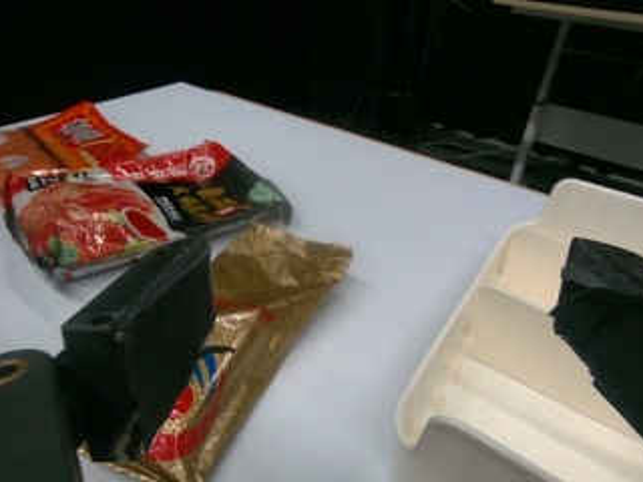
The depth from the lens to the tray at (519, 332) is 24.7 cm.
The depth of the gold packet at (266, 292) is 29.2 cm.
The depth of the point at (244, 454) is 22.8 cm.
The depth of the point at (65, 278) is 31.4 cm.
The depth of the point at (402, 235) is 39.7 cm.
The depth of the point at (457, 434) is 14.8 cm.
